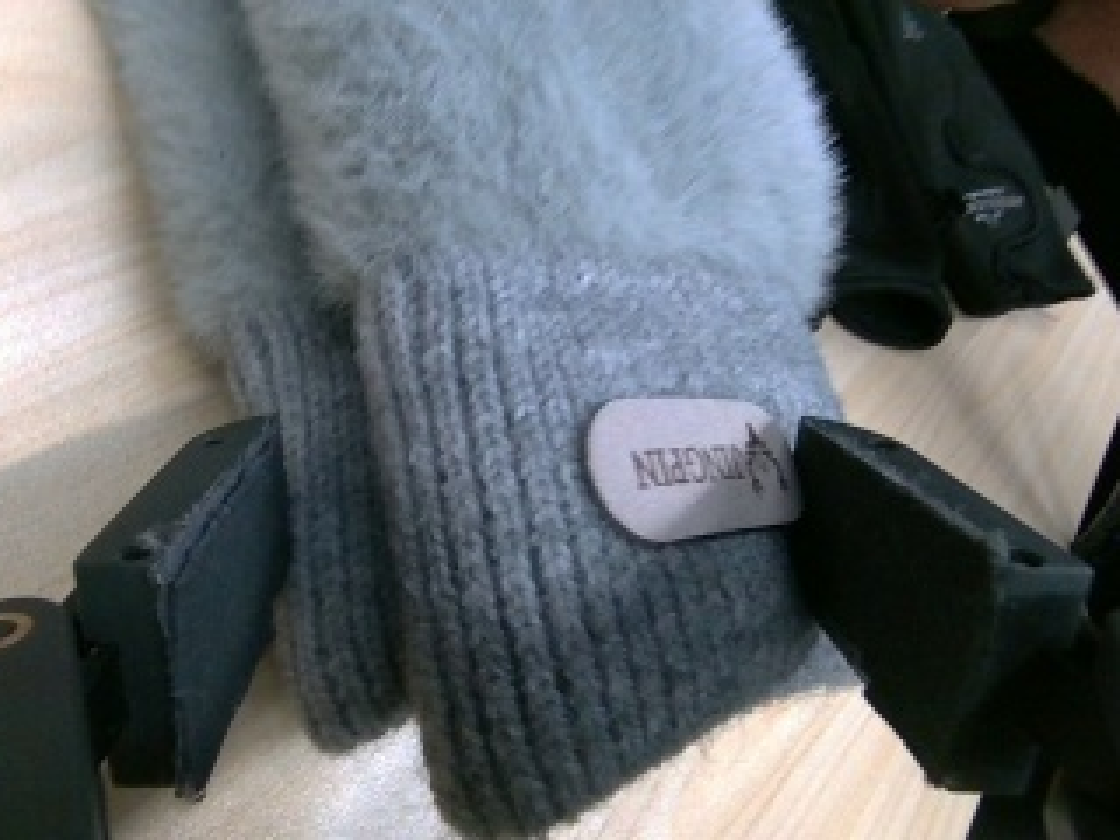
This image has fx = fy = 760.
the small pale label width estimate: 0.9 inches
